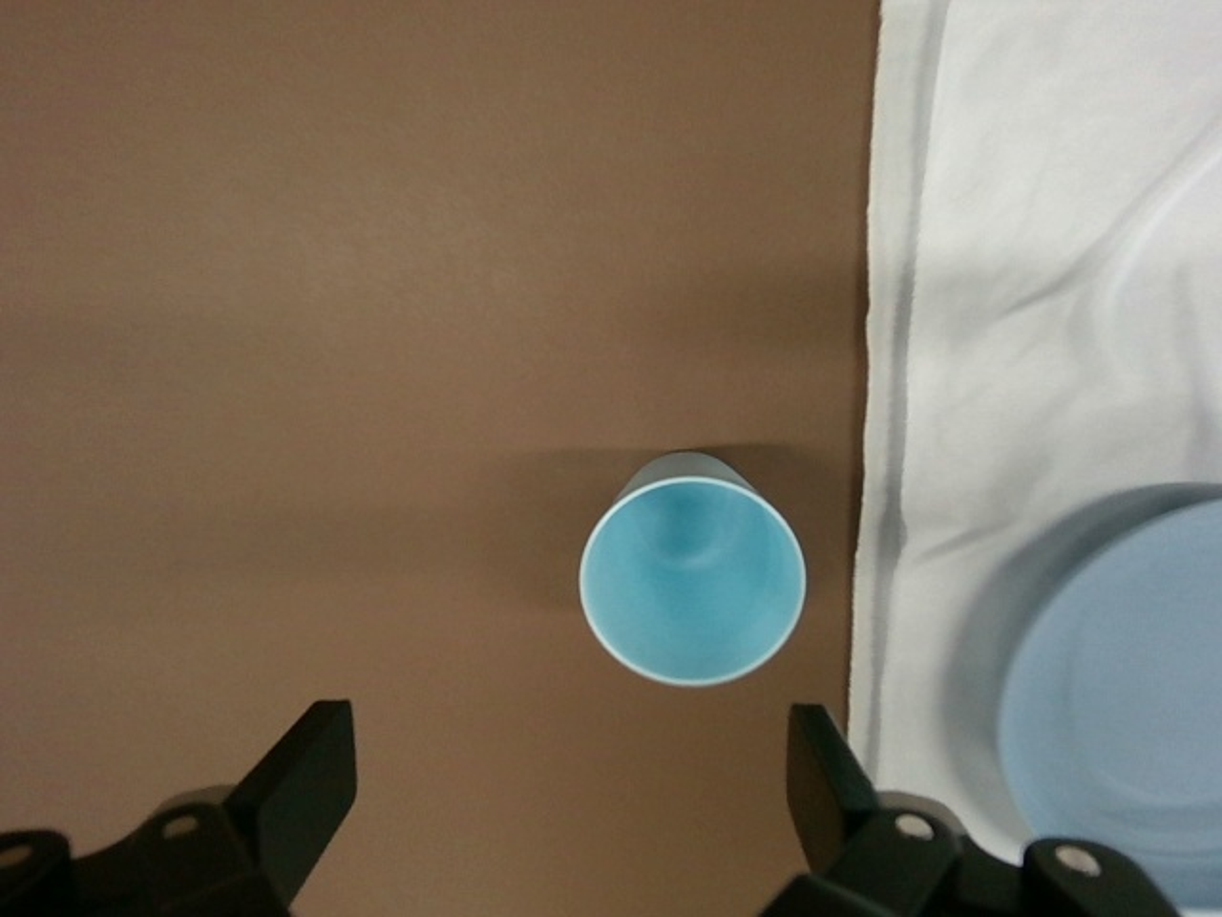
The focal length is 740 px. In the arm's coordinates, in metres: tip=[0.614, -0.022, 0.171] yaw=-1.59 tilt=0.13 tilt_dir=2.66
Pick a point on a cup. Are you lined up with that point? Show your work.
Cup: pixel (692, 579)
Where the gripper would land: (609, 560)
Error right in the picture ≈ 0.033 m
Error up in the picture ≈ -0.021 m
Picture right, in the arm's axes = (cos(yaw), sin(yaw)) = (cos(-1.59), sin(-1.59)) = (-0.019, -1.000)
Picture up, in the arm's axes = (-sin(yaw), cos(yaw)) = (1.000, -0.019)
Move = error right × picture right + error up × picture up = 0.033 × (-0.019, -1.000) + (-0.021) × (1.000, -0.019) = (-0.022, -0.033) m
Goal = tip + move = (0.614, -0.022) + (-0.022, -0.033) = (0.592, -0.055) m
Length of the move = √((-0.022)² + (-0.033)²) = 0.040 m
Lined up (within 0.02 m)? 0.040 ≥ 0.02, so no
